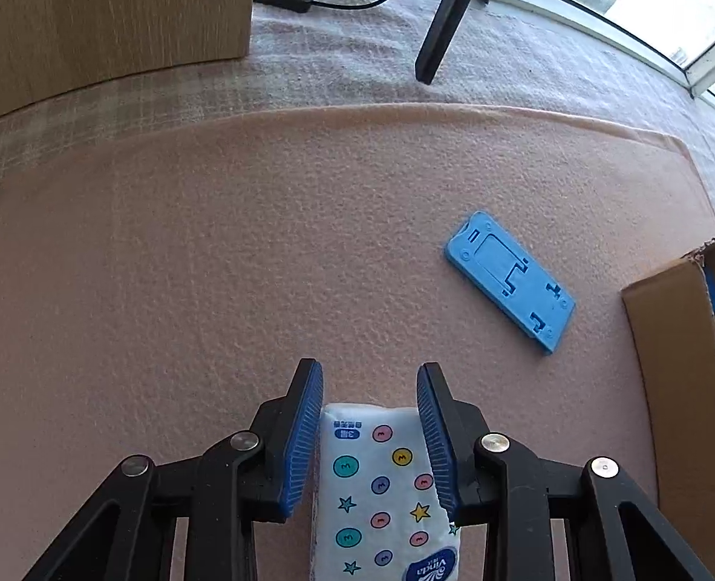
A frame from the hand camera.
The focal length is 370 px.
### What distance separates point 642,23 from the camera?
Around 366 millimeters

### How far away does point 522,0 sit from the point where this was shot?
Around 296 millimeters

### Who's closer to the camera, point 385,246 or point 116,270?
Point 116,270

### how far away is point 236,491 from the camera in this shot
Around 63 millimeters

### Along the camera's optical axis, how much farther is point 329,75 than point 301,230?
Around 33 millimeters

